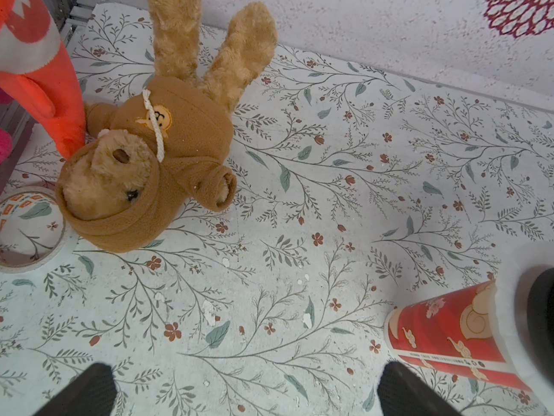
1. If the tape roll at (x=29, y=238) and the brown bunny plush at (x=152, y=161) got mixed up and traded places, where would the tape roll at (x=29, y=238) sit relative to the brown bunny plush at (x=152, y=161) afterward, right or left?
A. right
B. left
A.
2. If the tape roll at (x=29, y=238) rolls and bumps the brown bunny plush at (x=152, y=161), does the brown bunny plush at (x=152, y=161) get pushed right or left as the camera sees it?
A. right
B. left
A.
